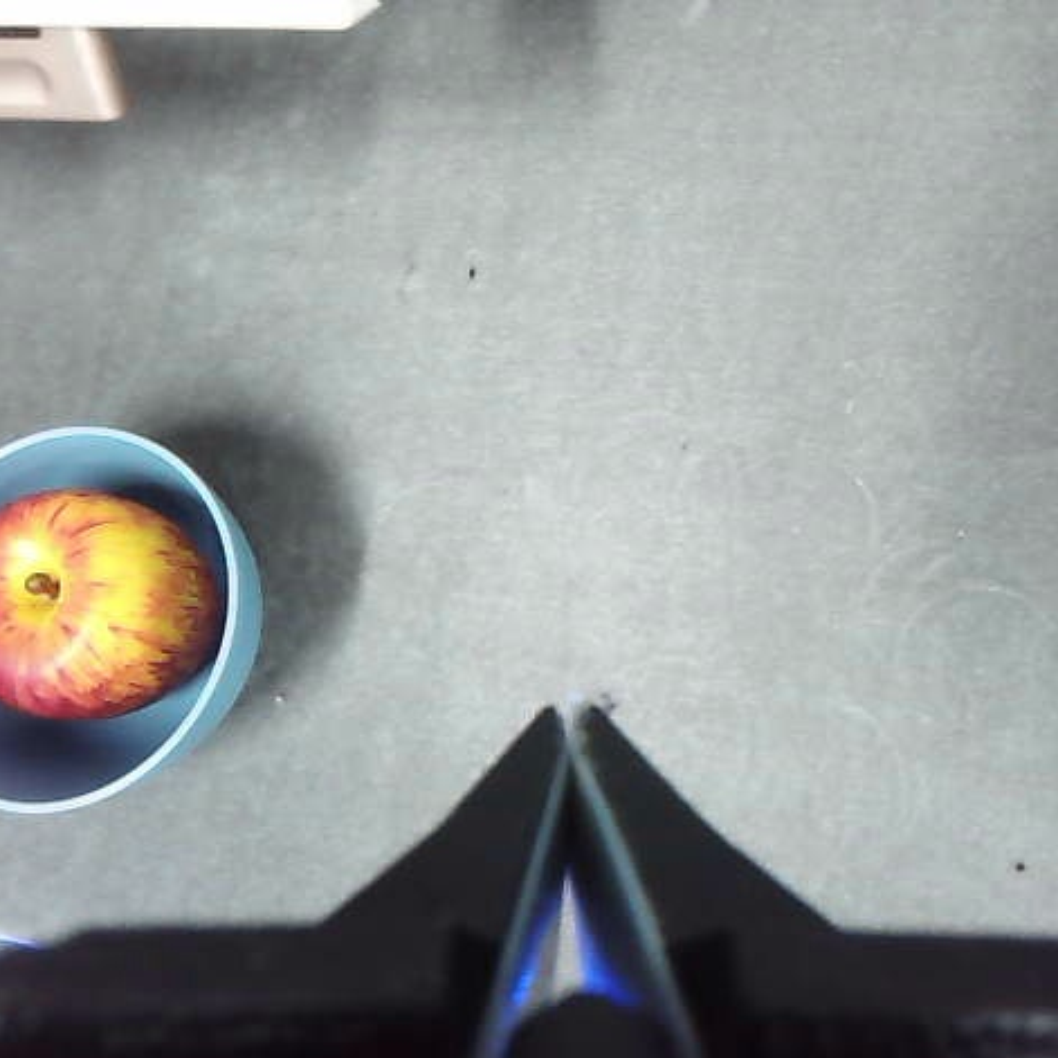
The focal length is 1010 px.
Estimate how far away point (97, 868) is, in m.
0.36
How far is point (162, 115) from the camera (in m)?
0.42
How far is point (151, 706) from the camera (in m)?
0.36
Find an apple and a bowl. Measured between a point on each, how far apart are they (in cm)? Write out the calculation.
Apple: at (79, 596), depth ~ 30.6 cm
Bowl: at (14, 762), depth ~ 32.8 cm
Offset across the image ~ 6.4 cm
Depth offset = 32.8 - 30.6 = 2.2 cm
Total distance = sqrt(offset across the image**2 + depth offset**2) = sqrt(6.4**2 + 2.2**2) = 6.8 cm
